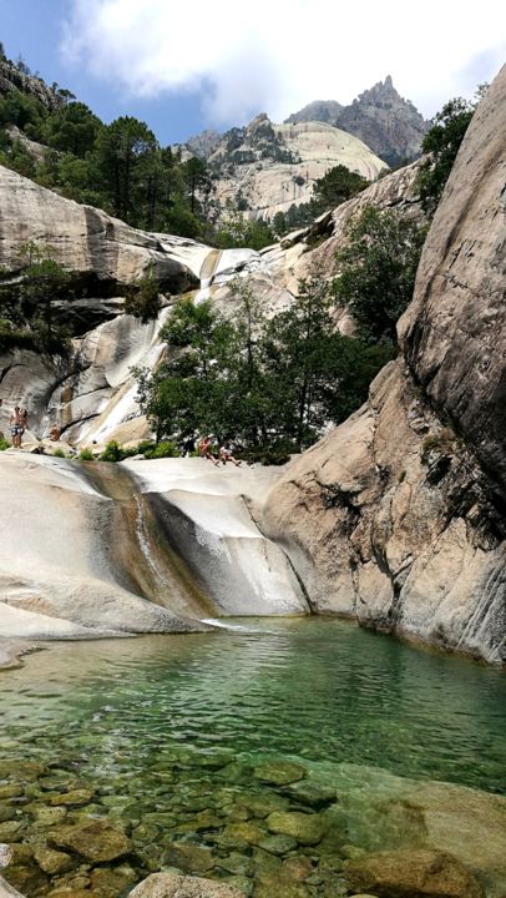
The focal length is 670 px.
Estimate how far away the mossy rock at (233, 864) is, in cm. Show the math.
Opposite edges: (217, 861), (253, 865)
Actual size ≈ 32.4 cm
Apparent size = √((253 - 217)² + (865 - 861)²) = 36 px
Depth = focal length × actual size / apparent size = 670 × 32.4 / 36 = 603.0 cm
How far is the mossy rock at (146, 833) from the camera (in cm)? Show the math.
Opposite edges: (132, 833), (161, 833)
Actual size ≈ 28.2 cm
Apparent size = 161 - 132 = 29 px
Depth = focal length × actual size / apparent size = 670 × 28.2 / 29 = 651.5 cm
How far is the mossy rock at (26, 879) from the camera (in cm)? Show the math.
Opposite edges: (0, 868), (38, 895)
Actual size ≈ 39.8 cm
Apparent size = √((38 - 0)² + (895 - 868)²) = 47 px
Depth = focal length × actual size / apparent size = 670 × 39.8 / 47 = 567.4 cm
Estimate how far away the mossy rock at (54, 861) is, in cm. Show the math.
Opposite edges: (33, 849), (74, 868)
Actual size ≈ 39.8 cm
Apparent size = √((74 - 33)² + (868 - 849)²) = 45 px
Depth = focal length × actual size / apparent size = 670 × 39.8 / 45 = 592.6 cm
